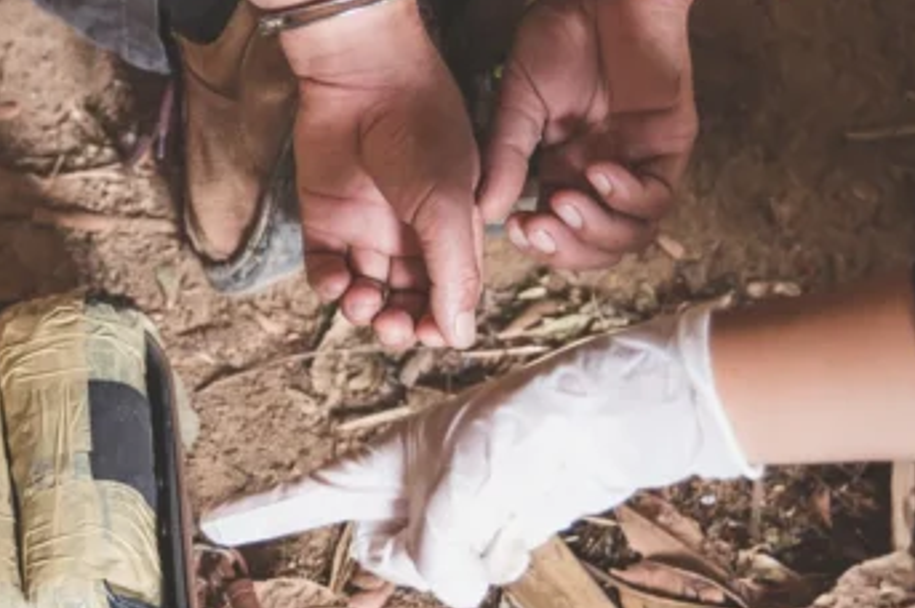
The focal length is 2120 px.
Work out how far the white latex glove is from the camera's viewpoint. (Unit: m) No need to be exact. 0.72
